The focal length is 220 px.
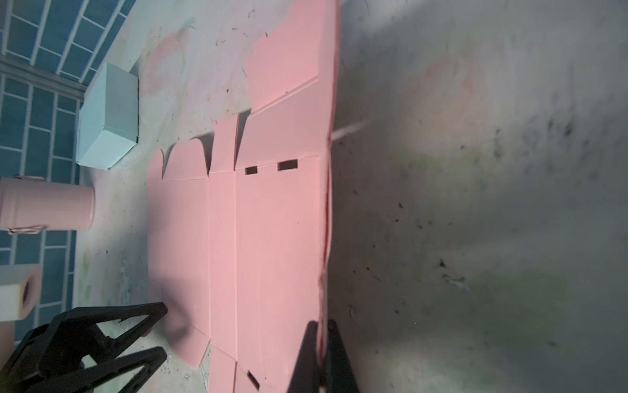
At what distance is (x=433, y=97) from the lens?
0.386 ft

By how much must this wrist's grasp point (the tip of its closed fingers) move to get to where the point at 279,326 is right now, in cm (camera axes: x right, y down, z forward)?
(-2.5, 2.2, 4.8)

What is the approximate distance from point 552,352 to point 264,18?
0.279 m

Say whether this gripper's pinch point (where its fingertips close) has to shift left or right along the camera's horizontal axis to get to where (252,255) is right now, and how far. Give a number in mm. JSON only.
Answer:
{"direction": "left", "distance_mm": 48}

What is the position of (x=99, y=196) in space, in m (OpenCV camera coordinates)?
(-0.448, -0.018, 0.450)

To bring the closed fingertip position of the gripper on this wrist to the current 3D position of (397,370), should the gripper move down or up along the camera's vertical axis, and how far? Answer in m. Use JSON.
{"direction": "down", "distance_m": 0.031}

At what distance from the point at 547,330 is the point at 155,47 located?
507 millimetres

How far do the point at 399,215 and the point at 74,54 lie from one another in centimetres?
83.8

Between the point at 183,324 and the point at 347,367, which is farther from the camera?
the point at 183,324

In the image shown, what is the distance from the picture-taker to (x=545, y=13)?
96 mm

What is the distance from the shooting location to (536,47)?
0.096 metres

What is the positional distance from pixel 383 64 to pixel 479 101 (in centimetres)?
5.7

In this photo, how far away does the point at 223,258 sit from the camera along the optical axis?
19.0 cm

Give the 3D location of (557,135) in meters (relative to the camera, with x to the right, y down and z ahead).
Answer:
(0.097, -0.027, 0.091)

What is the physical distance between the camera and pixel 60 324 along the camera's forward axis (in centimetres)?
20.6

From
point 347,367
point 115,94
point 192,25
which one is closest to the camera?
point 347,367

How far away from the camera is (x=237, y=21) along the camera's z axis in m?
0.223

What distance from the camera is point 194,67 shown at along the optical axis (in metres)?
0.266

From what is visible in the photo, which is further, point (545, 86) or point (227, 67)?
point (227, 67)

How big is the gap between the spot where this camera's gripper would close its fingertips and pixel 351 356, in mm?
55

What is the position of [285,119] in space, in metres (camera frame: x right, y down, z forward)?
(-0.023, -0.055, 0.150)

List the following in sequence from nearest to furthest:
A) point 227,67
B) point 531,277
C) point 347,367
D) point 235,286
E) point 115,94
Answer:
point 347,367, point 531,277, point 235,286, point 227,67, point 115,94

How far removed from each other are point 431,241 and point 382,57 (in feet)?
0.346

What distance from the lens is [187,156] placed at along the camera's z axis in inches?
9.47

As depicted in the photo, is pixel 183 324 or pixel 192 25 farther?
pixel 192 25

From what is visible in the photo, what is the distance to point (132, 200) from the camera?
13.67 inches

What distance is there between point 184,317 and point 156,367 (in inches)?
1.69
